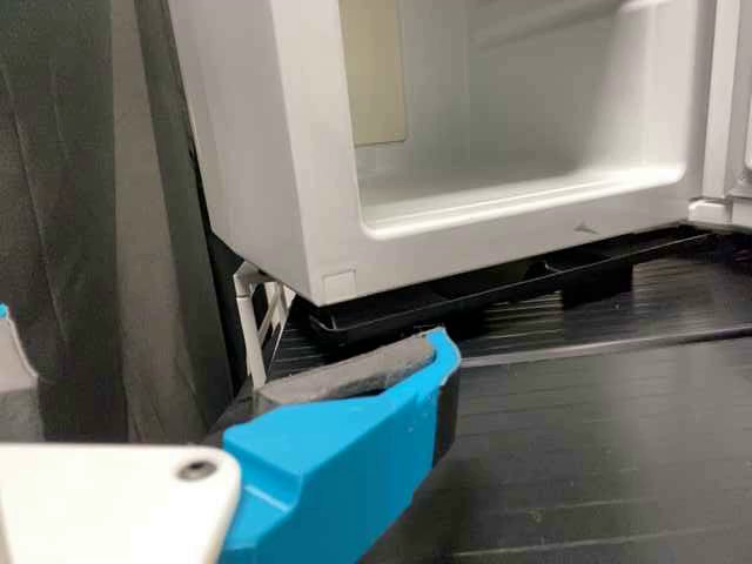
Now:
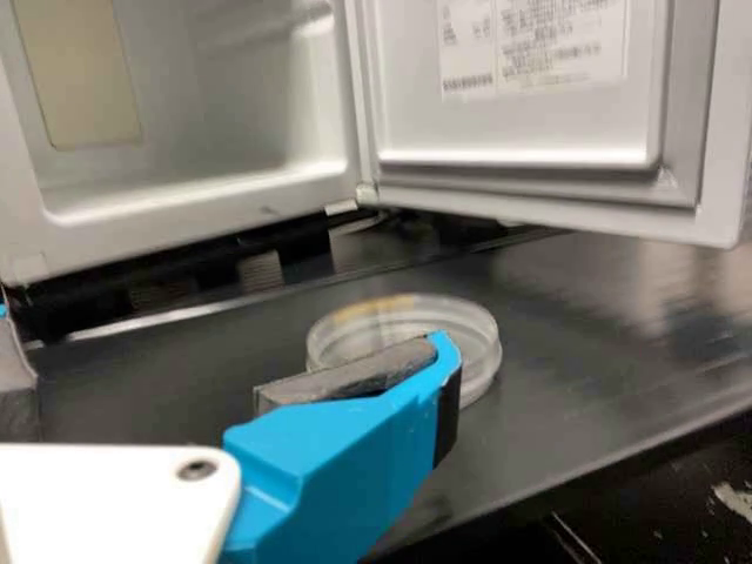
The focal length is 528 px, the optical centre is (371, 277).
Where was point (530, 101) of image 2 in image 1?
out of view
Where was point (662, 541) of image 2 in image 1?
out of view
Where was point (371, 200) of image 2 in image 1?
[715, 221]
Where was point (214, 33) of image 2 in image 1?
[502, 18]
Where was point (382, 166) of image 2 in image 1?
[747, 175]
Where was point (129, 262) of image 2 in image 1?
[430, 284]
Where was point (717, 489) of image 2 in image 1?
out of view
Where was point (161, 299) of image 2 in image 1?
[458, 330]
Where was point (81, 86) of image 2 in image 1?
[358, 82]
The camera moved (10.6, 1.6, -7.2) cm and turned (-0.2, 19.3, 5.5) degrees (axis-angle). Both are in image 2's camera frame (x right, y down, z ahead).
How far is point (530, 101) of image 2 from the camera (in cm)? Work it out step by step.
Match in image 1: out of view, so can't triangulate
Depth by eye: about 34.6 cm
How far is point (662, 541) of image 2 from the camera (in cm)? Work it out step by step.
Match in image 1: out of view, so can't triangulate
Depth by eye: about 33.2 cm
